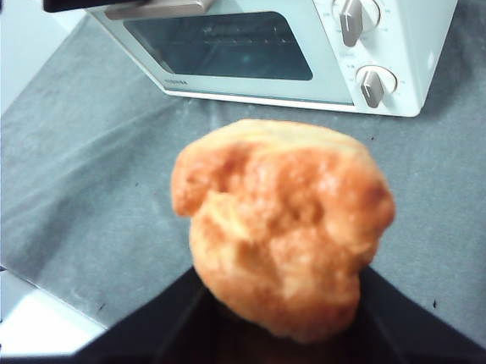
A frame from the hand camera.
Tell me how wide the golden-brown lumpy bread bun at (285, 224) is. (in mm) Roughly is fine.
46 mm
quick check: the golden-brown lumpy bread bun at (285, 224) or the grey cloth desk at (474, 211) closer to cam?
the golden-brown lumpy bread bun
